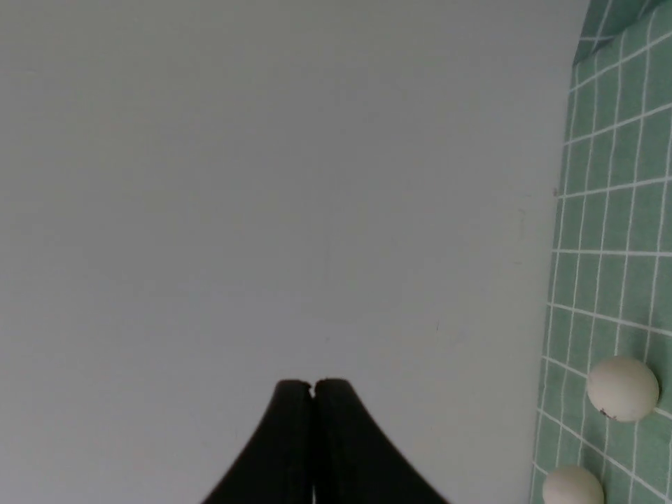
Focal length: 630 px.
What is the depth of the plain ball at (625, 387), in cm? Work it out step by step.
Actual size ~ 3.9 cm
Endpoints: (594, 406), (651, 372)
Size in pixels = sqrt((651 - 594)**2 + (406 - 372)**2) = 66 px
Distance from the camera = focal length * actual size / size in pixels = 630 * 3.9 / 66 = 37.2 cm
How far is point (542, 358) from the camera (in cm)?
57.9
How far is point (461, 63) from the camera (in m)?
0.57
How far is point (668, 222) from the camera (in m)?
0.40
